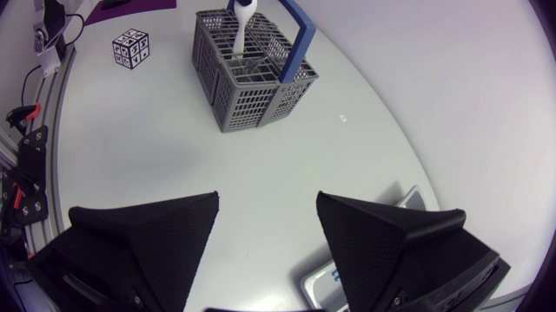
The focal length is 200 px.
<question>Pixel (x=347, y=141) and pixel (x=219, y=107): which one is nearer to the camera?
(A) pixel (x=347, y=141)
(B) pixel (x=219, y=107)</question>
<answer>B</answer>
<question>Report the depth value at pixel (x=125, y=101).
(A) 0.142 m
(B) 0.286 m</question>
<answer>B</answer>
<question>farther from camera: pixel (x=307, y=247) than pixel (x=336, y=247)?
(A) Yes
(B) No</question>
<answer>A</answer>
